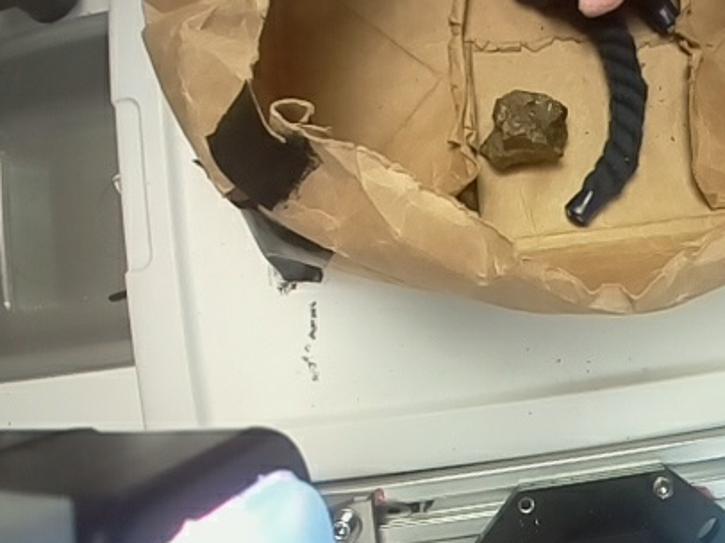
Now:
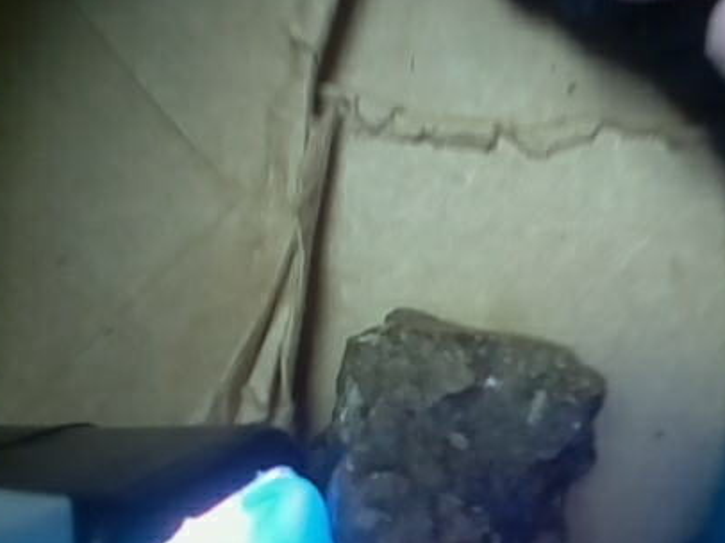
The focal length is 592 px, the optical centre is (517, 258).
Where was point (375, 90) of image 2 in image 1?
[479, 36]
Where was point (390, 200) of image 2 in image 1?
[490, 71]
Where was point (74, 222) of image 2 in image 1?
[383, 92]
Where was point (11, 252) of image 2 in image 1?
[359, 106]
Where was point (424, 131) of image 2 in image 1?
[497, 48]
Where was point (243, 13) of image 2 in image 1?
[431, 16]
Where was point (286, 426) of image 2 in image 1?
[472, 140]
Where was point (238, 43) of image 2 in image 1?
[431, 26]
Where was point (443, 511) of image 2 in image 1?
[531, 129]
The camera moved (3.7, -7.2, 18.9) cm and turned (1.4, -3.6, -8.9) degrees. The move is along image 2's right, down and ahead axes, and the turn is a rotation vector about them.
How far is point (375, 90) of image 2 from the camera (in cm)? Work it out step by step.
Same point in image 1: (479, 36)
Lens distortion: small
With the camera's turn undone = (479, 36) rotated by (-1.4, 3.6, 8.9) degrees = (550, 52)
Shift in x = 550 - 375 = 175 px
Pixels from centre = 550 - 517 = 33 px
Depth = (focal length × move right - pixels from centre × move ahead) / shift = (592 × 3.7 - 33 × 18.9) / 175 = (2190.4 - 623.7) / 175 = 1566.7 / 175 = 9.0 cm
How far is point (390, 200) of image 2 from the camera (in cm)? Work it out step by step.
Same point in image 1: (490, 71)
Lens distortion: small
With the camera's turn undone = (490, 71) rotated by (-1.4, 3.6, 8.9) degrees = (555, 88)
Shift in x = 555 - 390 = 165 px
Pixels from centre = 555 - 517 = 38 px
Depth = (focal length × move right - pixels from centre × move ahead) / shift = (592 × 3.7 - 38 × 18.9) / 165 = (2190.4 - 718.2) / 165 = 1472.2 / 165 = 8.9 cm
